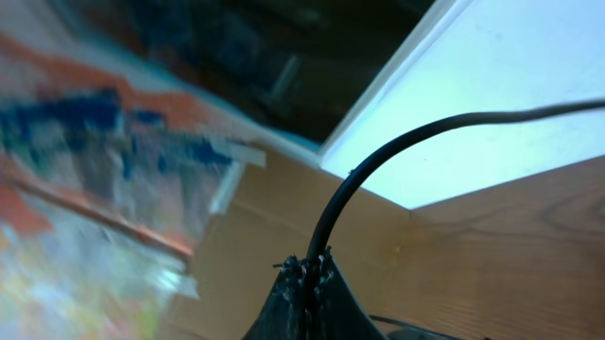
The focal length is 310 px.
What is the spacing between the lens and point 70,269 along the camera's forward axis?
32.58 inches

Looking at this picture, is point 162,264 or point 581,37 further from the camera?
point 162,264

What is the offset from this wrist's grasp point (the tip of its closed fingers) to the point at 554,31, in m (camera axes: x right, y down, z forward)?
(0.312, -0.203, 0.277)

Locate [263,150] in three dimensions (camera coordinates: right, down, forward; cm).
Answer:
(-11.8, -5.9, 100.2)

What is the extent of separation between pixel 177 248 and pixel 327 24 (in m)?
0.717

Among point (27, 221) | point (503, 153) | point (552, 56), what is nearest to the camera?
point (552, 56)

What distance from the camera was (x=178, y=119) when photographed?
0.970m

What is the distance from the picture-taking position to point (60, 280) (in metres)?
0.819

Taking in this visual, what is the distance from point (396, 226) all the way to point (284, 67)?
65.6 cm

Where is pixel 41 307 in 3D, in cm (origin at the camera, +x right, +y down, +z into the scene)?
(-68.0, 36.6, 80.0)

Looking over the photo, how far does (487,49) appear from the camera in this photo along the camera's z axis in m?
0.430

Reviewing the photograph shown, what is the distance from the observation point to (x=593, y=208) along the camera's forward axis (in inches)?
18.90

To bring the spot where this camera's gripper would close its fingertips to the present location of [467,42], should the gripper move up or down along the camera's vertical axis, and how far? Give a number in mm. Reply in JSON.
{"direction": "up", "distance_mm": 215}

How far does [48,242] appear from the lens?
83.3cm

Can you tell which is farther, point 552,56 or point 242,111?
point 242,111

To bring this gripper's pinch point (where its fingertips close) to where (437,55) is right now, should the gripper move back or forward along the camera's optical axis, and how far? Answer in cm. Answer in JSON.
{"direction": "forward", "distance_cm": 38.1}

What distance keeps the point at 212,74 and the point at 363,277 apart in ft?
2.648

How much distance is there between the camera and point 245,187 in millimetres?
960

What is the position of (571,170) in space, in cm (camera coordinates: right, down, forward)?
(48.5, 0.3, 54.2)

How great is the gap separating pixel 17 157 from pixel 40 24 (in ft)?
1.410

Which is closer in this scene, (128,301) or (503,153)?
(503,153)

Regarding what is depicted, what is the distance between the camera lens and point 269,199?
965 mm

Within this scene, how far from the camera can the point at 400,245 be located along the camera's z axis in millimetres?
1005

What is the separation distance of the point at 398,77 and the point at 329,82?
8.61 inches

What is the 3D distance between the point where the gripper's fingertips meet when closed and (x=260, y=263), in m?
0.858

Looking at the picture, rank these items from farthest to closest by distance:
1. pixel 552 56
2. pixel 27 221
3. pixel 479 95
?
pixel 27 221, pixel 479 95, pixel 552 56

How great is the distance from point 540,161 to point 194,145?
2.875ft
